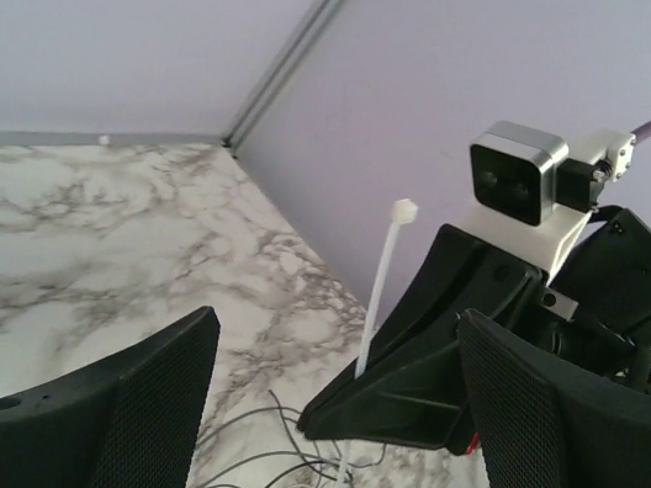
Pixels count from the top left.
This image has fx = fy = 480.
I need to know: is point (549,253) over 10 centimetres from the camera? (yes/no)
yes
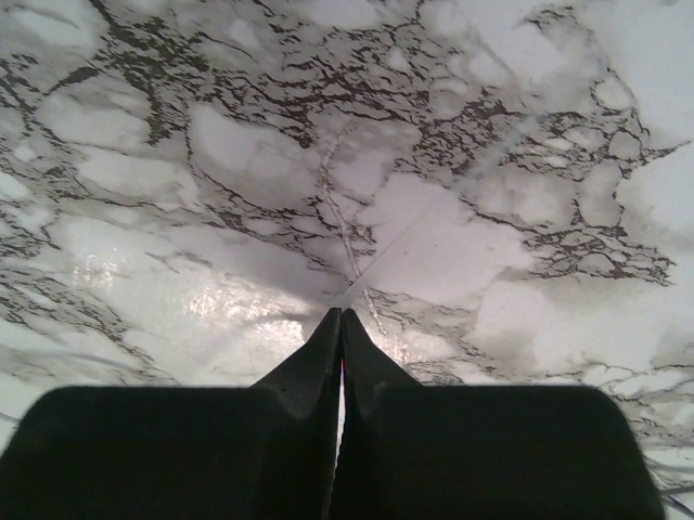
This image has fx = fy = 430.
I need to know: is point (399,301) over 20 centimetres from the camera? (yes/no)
no
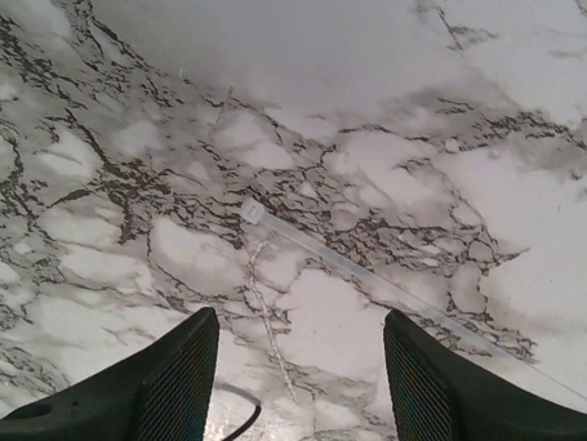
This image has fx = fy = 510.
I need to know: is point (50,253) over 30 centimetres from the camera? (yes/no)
no
